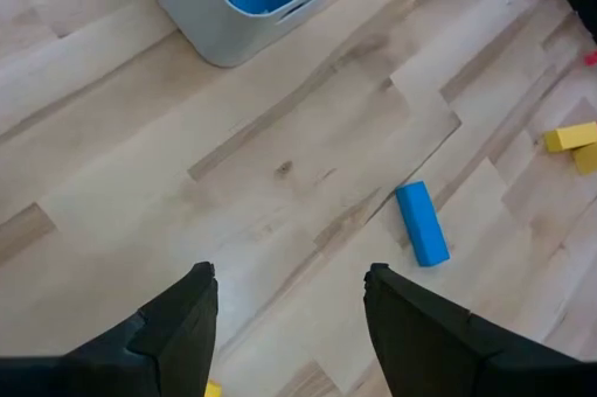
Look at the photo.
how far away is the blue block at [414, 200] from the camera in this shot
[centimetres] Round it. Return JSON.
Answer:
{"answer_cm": 34}
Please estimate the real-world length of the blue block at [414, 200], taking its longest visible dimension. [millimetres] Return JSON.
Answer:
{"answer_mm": 75}
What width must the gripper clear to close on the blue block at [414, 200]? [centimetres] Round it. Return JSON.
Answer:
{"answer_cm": 3}
